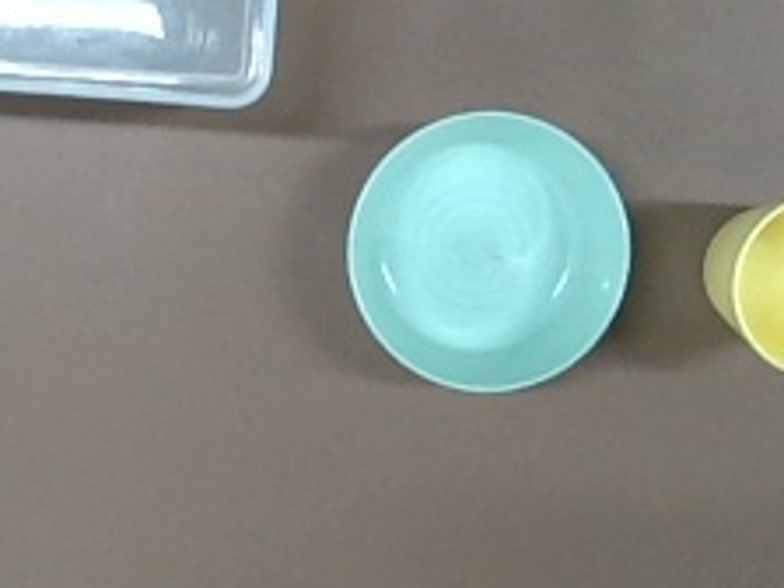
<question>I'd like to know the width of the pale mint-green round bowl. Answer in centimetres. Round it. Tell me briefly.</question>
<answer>Something like 12 cm.</answer>
